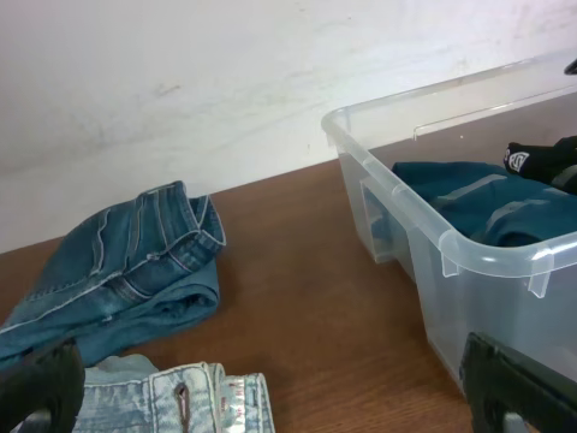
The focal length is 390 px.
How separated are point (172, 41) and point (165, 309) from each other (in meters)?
0.363

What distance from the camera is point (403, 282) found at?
1.185 feet

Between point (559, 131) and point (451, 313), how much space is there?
0.328 metres

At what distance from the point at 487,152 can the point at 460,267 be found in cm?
29.1

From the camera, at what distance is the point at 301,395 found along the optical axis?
0.921 ft

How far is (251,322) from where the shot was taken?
1.167 feet

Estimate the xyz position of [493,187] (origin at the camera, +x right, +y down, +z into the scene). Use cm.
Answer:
(17.2, -2.5, 33.3)

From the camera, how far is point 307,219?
1.623ft

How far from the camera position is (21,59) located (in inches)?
19.47

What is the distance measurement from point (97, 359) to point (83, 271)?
11.3 centimetres

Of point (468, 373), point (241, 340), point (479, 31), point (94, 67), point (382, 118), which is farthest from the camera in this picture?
point (479, 31)

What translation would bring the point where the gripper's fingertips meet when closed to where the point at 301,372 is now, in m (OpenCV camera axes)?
(0.014, 0.085, 0.202)

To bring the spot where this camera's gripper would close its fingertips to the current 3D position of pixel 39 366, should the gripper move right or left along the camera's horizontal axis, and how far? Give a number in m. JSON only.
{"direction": "left", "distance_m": 0.046}

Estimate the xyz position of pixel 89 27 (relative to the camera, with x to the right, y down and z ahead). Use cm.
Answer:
(-25.8, -24.6, 49.4)

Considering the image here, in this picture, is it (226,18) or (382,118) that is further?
(226,18)

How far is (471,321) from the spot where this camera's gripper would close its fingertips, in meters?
0.162

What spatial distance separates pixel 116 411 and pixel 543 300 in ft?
0.825

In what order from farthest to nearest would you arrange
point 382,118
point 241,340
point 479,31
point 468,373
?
point 479,31 → point 382,118 → point 241,340 → point 468,373

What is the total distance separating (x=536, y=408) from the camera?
7.1 cm

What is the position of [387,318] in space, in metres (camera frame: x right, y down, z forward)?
(0.082, 0.084, 0.327)

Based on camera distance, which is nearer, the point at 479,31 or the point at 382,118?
the point at 382,118

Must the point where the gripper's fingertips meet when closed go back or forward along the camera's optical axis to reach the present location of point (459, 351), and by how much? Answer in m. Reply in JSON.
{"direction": "forward", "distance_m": 0.150}

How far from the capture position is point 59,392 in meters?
0.083

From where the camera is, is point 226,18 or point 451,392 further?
point 226,18

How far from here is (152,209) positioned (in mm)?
484

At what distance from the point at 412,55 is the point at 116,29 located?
16.76 inches

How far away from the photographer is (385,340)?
1.009ft
